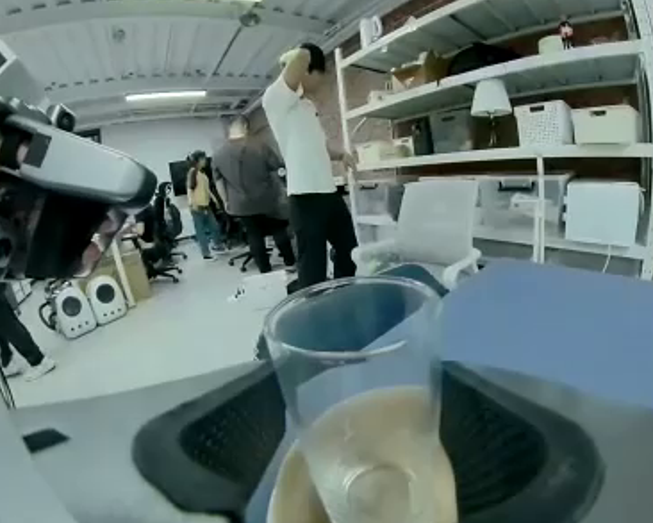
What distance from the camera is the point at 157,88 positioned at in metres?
3.28

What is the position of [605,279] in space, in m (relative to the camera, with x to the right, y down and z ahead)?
(0.413, 0.041, 0.280)

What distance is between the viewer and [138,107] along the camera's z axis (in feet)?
13.24

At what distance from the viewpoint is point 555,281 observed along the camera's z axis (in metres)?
0.32

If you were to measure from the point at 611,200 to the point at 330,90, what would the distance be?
3036 mm

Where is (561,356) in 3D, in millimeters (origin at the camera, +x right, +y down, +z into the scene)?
(226, 102, 203)

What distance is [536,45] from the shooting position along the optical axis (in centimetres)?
105.1

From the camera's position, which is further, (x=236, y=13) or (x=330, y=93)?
(x=330, y=93)

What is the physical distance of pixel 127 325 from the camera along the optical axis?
7.088 feet

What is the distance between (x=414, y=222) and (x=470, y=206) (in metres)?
0.32

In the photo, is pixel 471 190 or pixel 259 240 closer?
pixel 471 190

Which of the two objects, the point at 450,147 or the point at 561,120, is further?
the point at 450,147

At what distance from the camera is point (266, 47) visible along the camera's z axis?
9.839 feet

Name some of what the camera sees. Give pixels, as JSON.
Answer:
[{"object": "clear drinking glass", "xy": [352, 413]}]

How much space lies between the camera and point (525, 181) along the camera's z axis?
3.112ft

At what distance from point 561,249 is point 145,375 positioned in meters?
2.40

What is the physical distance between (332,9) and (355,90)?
99.4 centimetres

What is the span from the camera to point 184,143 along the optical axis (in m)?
4.94
